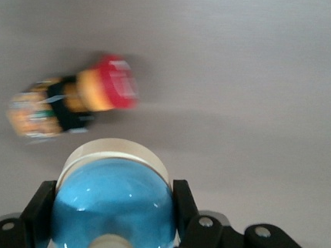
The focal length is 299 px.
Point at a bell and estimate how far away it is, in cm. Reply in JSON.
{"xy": [113, 211], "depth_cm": 11.7}
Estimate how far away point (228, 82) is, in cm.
21.4
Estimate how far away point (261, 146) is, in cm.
22.8
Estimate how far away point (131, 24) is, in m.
0.204
